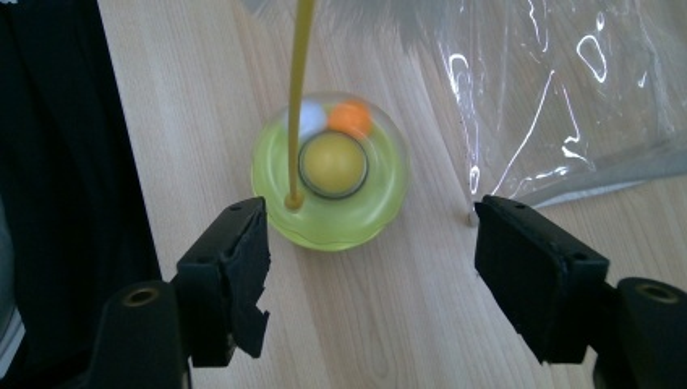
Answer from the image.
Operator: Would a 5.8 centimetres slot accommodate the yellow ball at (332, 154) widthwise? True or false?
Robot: true
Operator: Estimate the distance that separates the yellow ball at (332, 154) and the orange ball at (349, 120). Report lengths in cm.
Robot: approx 2.3 centimetres
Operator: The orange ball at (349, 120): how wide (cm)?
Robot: Close to 2.3 centimetres.
